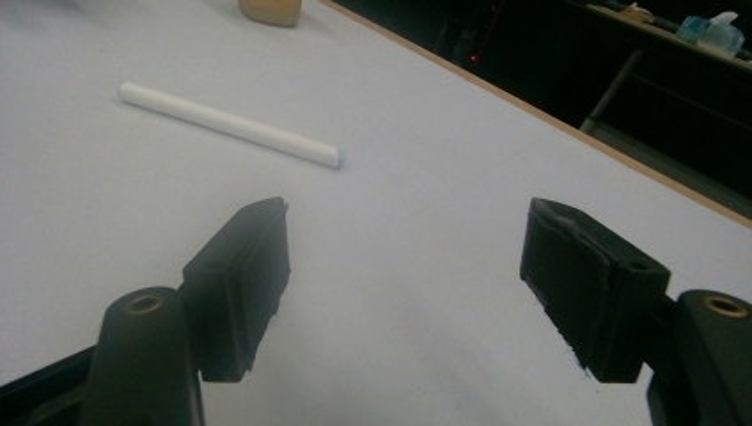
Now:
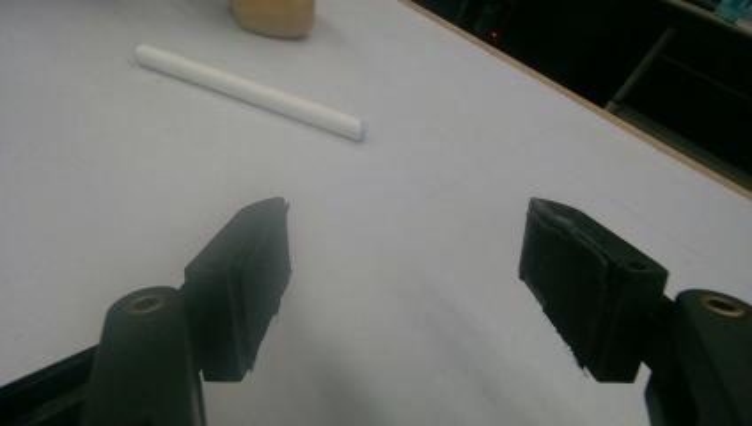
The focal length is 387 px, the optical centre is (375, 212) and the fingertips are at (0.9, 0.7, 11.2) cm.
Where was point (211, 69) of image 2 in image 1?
[193, 104]
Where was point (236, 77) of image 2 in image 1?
[217, 111]
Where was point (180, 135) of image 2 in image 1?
[163, 167]
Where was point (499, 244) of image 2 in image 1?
[483, 258]
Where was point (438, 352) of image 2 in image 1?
[429, 362]
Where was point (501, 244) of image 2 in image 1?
[485, 258]
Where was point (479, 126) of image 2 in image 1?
[456, 150]
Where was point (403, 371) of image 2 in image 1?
[394, 381]
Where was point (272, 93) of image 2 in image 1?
[251, 125]
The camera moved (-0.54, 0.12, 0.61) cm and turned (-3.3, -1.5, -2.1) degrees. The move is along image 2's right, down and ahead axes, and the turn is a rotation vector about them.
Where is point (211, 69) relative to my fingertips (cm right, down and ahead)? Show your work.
Match in image 1: (193, 104)
Lens distortion: small
With the camera's turn undone = (193, 104) rotated by (3.3, 1.5, 2.1) degrees = (207, 74)
Disparity in y = 74 - 69 = 5 px, too small to triangulate
Depth by eye ≈ 23.1 cm
Right of the camera = (x - centre x) × depth / focal length = (211 - 375) × 23.1 / 387 = -9.8 cm
Down from the camera = (y - centre y) × depth / focal length = (69 - 212) × 23.1 / 387 = -8.5 cm
From the fingertips = (right, down, depth) - fingertips = (-9.8, -8.5, 23.1) - (0.9, 0.7, 11.2) = (-10.7, -9.2, 11.9) cm
If I closed now, would that point be between the fingertips? no
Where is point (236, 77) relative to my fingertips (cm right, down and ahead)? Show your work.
Match in image 1: (217, 111)
Lens distortion: small
With the camera's turn undone = (217, 111) rotated by (3.3, 1.5, 2.1) degrees = (230, 82)
Disparity in x = 230 - 236 = -6 px, too small to triangulate
Depth by eye ≈ 23.1 cm
Right of the camera = (x - centre x) × depth / focal length = (236 - 375) × 23.1 / 387 = -8.3 cm
Down from the camera = (y - centre y) × depth / focal length = (77 - 212) × 23.1 / 387 = -8.1 cm
From the fingertips = (right, down, depth) - fingertips = (-8.3, -8.1, 23.1) - (0.9, 0.7, 11.2) = (-9.2, -8.8, 11.9) cm
If I closed now, would that point be between the fingertips? no
